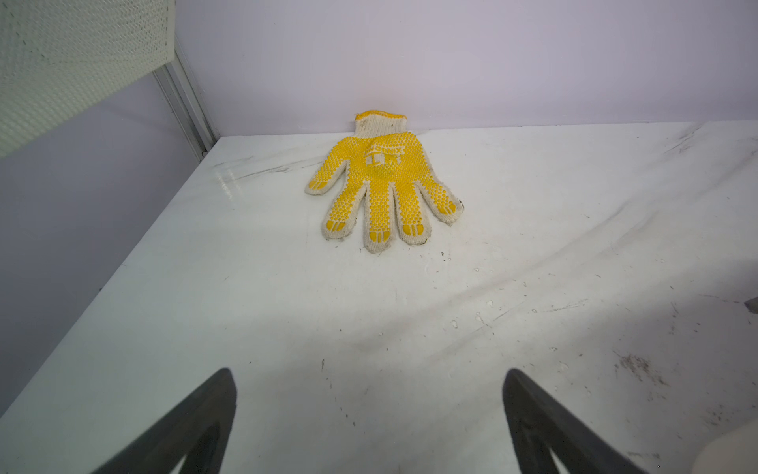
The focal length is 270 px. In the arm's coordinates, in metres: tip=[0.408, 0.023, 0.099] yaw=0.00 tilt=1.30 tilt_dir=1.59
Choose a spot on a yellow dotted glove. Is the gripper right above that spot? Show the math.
Yellow dotted glove: pixel (385, 180)
Spot straight below the gripper: (382, 441)
Error right in the image ~ 0.010 m
Error up in the image ~ 0.222 m
Image right, in the arm's axes = (cos(yaw), sin(yaw)) = (cos(0.00), sin(0.00)) = (1.000, 0.000)
Image up, in the arm's axes = (-sin(yaw), cos(yaw)) = (0.000, 1.000)
Move = error right * image right + error up * image up = 0.010 * (1.000, 0.000) + 0.222 * (0.000, 1.000) = (0.010, 0.222) m
Target = tip + move = (0.408, 0.023) + (0.010, 0.222) = (0.418, 0.245) m
Distance to move = sqrt(0.010**2 + 0.222**2) = 0.222 m
Lined up (within 0.02 m)? 0.222 >= 0.02, so no
